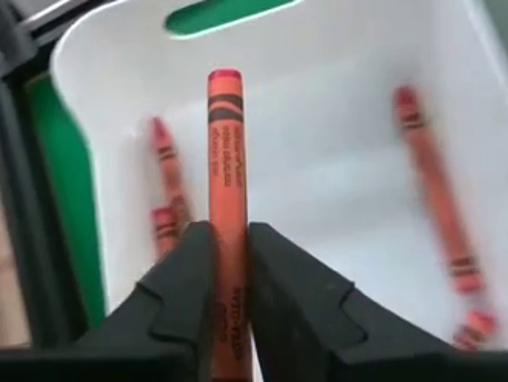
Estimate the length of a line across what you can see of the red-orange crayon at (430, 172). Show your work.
Real span ~ 8.6 cm
Opposite edges: (401, 88), (471, 291)
Apparent span = sqrt((471 - 401)**2 + (291 - 88)**2) = 215 px
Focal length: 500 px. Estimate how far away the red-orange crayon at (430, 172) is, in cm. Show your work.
Depth = focal length * real span / apparent span = 500 * 8.6 / 215 = 20.0 cm
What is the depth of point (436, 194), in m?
0.20
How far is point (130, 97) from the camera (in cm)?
22.2
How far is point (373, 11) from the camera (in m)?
0.20
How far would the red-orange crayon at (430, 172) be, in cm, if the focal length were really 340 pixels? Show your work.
Depth = focal length * real span / apparent span = 340 * 8.6 / 215 = 13.6 cm
